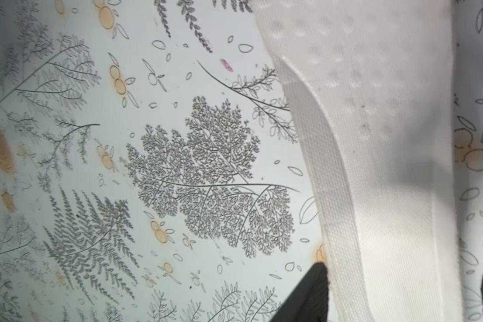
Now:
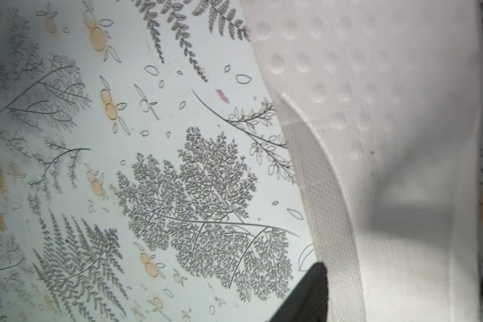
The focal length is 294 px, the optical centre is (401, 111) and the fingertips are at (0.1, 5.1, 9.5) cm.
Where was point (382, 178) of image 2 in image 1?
[372, 129]
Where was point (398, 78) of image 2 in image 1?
[383, 37]
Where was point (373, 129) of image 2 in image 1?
[363, 85]
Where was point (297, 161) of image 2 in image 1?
[297, 117]
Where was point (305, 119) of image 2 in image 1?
[303, 79]
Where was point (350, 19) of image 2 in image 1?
out of view
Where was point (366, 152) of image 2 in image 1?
[357, 106]
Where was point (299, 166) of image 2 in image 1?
[299, 122]
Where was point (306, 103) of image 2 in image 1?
[304, 64]
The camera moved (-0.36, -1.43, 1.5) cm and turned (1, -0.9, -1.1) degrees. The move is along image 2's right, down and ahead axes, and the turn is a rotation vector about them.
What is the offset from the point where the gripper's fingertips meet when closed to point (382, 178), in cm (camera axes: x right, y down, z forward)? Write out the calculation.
Same point in image 1: (372, 129)
Lens distortion: small
Without the rotation = (372, 129) rotated by (-1, 0.9, 1.1) degrees = (376, 134)
Disparity in y = 134 - 178 = -44 px
Pixels from centre = 134 - 111 = 23 px
Depth = (focal length · move down - pixels from centre · move ahead) / disparity = (294 · (-1.43) - 23 · 1.5) / (-44) = (-420.42 - 34.5) / (-44) = -454.92 / (-44) = 10.3 cm
Right of the camera ≈ -0.7 cm
Down from the camera ≈ 2.2 cm
From the fingertips = (right, down, depth) - fingertips = (-0.7, 2.2, 10.3) - (0.1, 5.1, 9.5) = (-0.8, -2.9, 0.8) cm
Between the fingers? no
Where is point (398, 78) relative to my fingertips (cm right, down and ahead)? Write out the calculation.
Same point in image 1: (383, 37)
Lens distortion: small, but non-square pixels can throw off triangulation
Depth ≈ 9.4 cm
Right of the camera = (x - centre x) · depth / focal length = (398 - 401) · 9.4 / 294 = -0.1 cm
Down from the camera = (y - centre y) · depth / focal length = (78 - 111) · 9.4 / 294 = -1.1 cm
From the fingertips = (right, down, depth) - fingertips = (-0.1, -1.1, 9.4) - (0.1, 5.1, 9.5) = (-0.2, -6.2, -0.1) cm
Between the fingers? no
